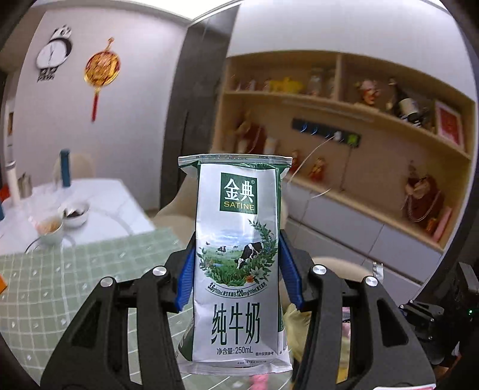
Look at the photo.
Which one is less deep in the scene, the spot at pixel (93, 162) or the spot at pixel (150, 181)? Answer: The spot at pixel (93, 162).
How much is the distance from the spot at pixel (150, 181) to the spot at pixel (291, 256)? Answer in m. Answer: Roughly 2.188 m.
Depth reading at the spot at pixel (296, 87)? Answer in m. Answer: Roughly 0.995 m.
